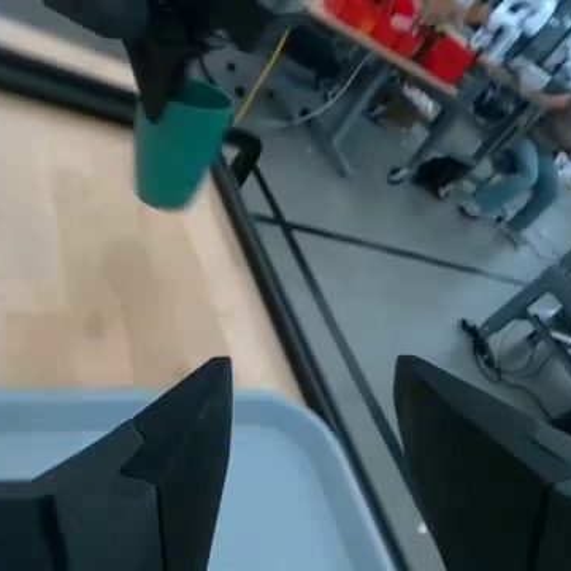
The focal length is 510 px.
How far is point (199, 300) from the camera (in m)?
0.49
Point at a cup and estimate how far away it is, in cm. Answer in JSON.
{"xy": [181, 140], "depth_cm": 40.8}
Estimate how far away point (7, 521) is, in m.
0.04
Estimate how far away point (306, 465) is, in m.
0.43
